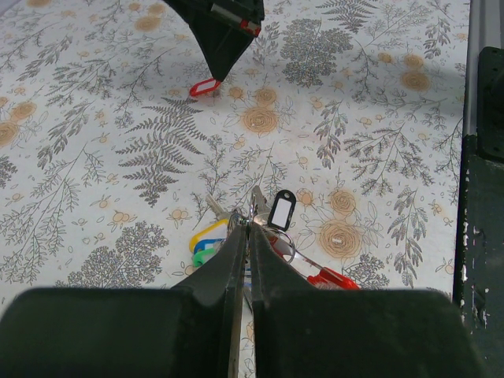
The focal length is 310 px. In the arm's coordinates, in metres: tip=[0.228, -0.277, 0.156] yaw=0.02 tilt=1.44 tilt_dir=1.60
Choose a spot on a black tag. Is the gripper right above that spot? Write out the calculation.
Black tag: at (279, 220)
Spot straight below the gripper: (249, 300)
Error right in the image ≈ 0.028 m
Error up in the image ≈ 0.074 m
Image right, in the arm's axes = (cos(yaw), sin(yaw)) = (cos(0.02), sin(0.02)) = (1.000, 0.020)
Image up, in the arm's axes = (-sin(yaw), cos(yaw)) = (-0.020, 1.000)
Move = error right · image right + error up · image up = 0.028 · (1.000, 0.020) + 0.074 · (-0.020, 1.000) = (0.027, 0.075) m
New position = tip + move = (0.228, -0.277) + (0.027, 0.075) = (0.255, -0.202) m
Length of the move = √(0.027² + 0.075²) = 0.080 m
Lined up (within 0.02 m)? 0.080 ≥ 0.02, so no
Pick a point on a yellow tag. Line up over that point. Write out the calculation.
Yellow tag: at (217, 231)
Spot straight below the gripper: (249, 300)
Error right in the image ≈ -0.032 m
Error up in the image ≈ 0.063 m
Image right, in the arm's axes = (cos(yaw), sin(yaw)) = (cos(0.02), sin(0.02)) = (1.000, 0.020)
Image up, in the arm's axes = (-sin(yaw), cos(yaw)) = (-0.020, 1.000)
Move = error right · image right + error up · image up = -0.032 · (1.000, 0.020) + 0.063 · (-0.020, 1.000) = (-0.033, 0.062) m
New position = tip + move = (0.228, -0.277) + (-0.033, 0.062) = (0.195, -0.215) m
Length of the move = √((-0.033)² + 0.062²) = 0.070 m
Lined up before moving (within 0.02 m)? 0.070 ≥ 0.02, so no
